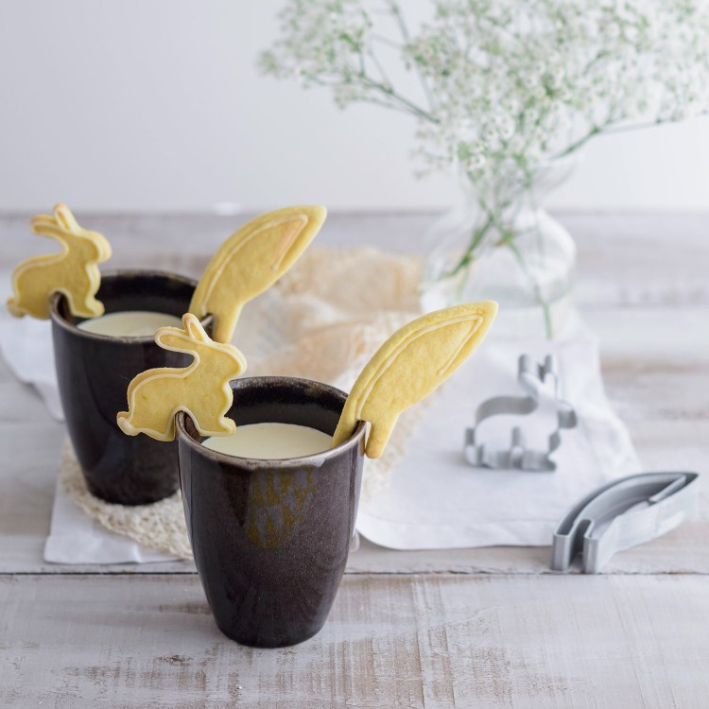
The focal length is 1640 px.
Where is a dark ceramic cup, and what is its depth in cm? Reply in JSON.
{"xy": [271, 515], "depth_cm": 70.5}
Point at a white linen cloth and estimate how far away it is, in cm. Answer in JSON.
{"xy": [499, 494], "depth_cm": 84.5}
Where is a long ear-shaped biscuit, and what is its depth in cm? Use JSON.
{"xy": [412, 369], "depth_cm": 71.4}
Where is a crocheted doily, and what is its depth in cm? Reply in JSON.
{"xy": [295, 344], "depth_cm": 97.3}
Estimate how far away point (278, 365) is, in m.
0.943
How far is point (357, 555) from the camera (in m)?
0.808
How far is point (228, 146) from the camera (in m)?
1.281
